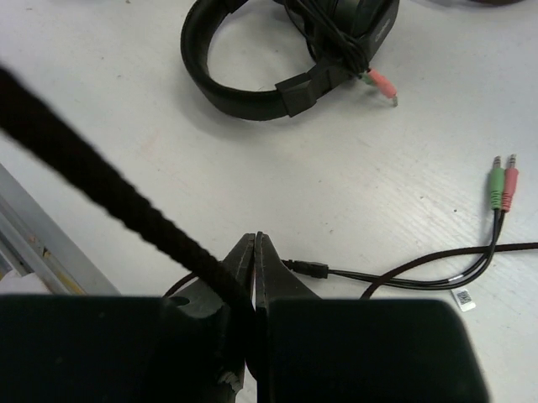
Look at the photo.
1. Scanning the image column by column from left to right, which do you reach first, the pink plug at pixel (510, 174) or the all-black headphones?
the all-black headphones
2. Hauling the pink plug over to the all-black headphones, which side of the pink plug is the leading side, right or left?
left
